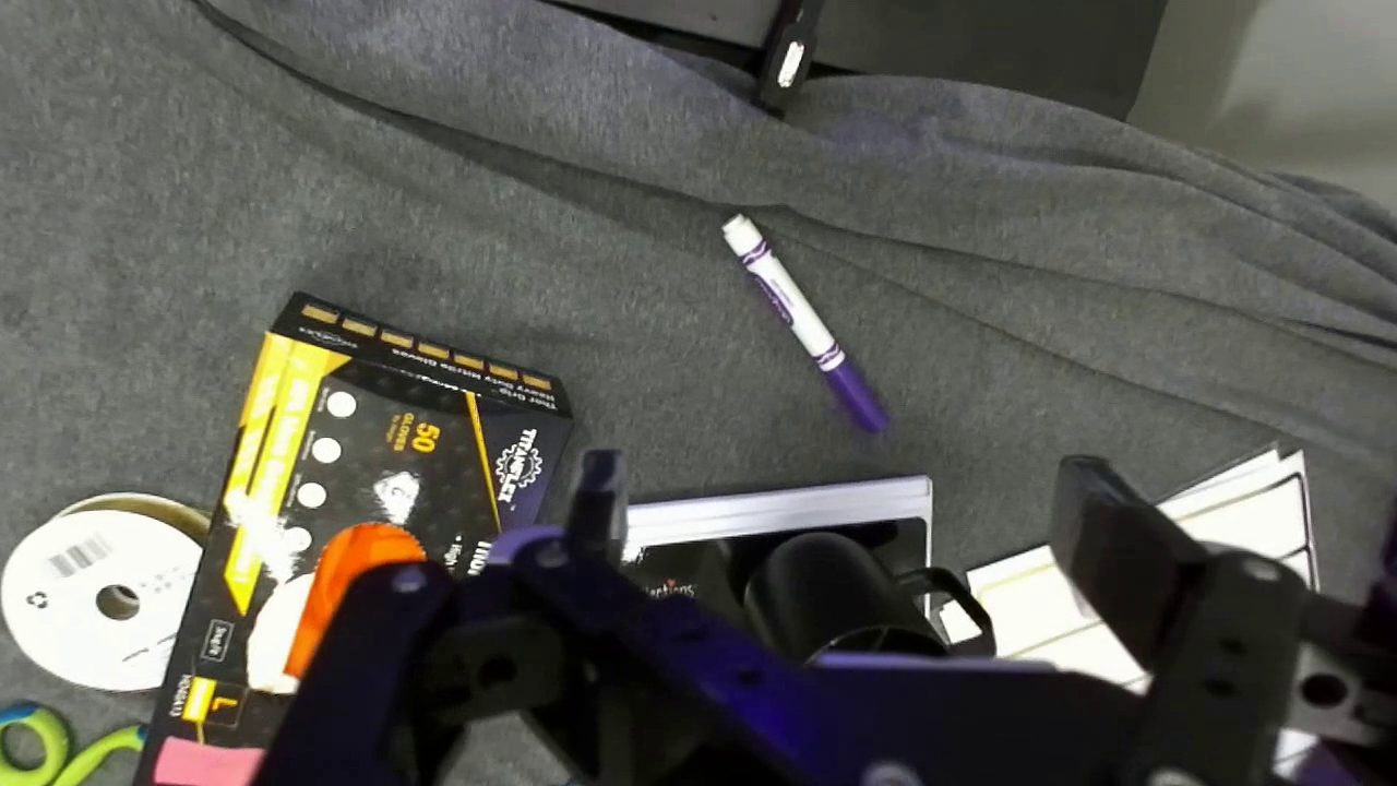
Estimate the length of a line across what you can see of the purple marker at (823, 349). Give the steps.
True size ≈ 13.8 cm
Endpoints: (730, 219), (881, 429)
Size in the image = √((881 − 730)² + (429 − 219)²) = 259 px
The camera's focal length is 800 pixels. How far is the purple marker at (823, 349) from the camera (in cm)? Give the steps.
Depth = focal length × true size / size in the image = 800 × 13.8 / 259 = 42.6 cm
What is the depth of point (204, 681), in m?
0.358
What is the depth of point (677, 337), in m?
0.415
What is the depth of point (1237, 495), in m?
0.482
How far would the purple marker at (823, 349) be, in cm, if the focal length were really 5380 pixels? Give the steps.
Depth = focal length × true size / size in the image = 5380 × 13.8 / 259 = 286.7 cm
